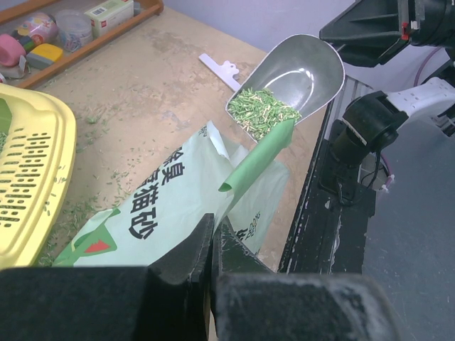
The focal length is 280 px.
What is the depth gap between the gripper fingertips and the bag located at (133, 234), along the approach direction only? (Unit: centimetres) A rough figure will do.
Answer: 3 cm
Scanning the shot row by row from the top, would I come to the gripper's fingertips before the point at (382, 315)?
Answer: yes
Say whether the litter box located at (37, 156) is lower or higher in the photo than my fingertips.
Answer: higher
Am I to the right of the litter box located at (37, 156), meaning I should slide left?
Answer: yes
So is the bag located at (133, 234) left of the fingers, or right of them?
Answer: left
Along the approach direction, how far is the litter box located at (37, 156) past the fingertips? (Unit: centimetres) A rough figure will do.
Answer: 14 cm
